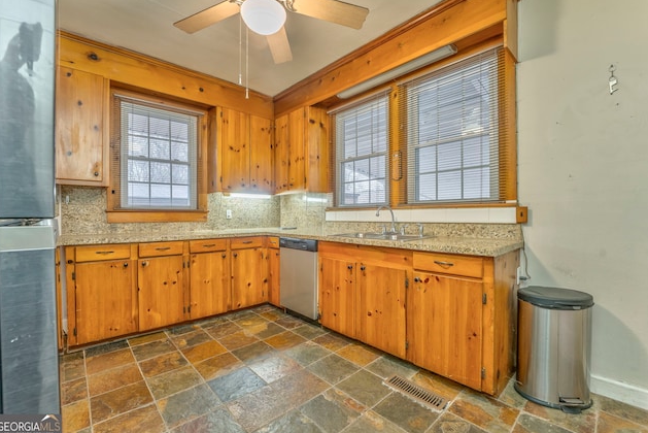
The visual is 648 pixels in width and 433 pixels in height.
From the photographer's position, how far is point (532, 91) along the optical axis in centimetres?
212

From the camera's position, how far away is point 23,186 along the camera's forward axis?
0.43 m

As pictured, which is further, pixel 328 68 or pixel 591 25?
pixel 328 68

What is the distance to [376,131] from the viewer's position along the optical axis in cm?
329

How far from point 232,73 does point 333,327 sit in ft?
10.0

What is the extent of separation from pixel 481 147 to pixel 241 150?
2.81 meters

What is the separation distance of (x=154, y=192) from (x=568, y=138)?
393 centimetres

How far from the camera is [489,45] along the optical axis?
2313mm

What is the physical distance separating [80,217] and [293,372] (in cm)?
260

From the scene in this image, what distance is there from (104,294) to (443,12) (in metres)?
3.70

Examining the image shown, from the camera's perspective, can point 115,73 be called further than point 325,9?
Yes

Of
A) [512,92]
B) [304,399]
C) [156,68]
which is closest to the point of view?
[304,399]

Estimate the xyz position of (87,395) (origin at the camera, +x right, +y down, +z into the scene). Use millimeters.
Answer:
(-1514, 1142, 1876)

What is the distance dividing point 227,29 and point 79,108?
157cm

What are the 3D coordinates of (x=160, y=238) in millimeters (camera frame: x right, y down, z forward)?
(-1578, 214, 2823)

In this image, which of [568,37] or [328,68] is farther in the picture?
[328,68]

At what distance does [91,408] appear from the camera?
68.8 inches

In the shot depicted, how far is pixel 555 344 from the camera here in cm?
174

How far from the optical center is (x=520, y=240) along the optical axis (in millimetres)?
2147

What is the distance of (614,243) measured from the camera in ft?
5.99

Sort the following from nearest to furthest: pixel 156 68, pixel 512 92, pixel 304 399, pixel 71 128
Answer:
pixel 304 399
pixel 512 92
pixel 71 128
pixel 156 68

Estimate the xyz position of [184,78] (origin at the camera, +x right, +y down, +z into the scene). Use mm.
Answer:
(-1603, -1586, 3373)

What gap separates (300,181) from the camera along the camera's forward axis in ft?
12.2
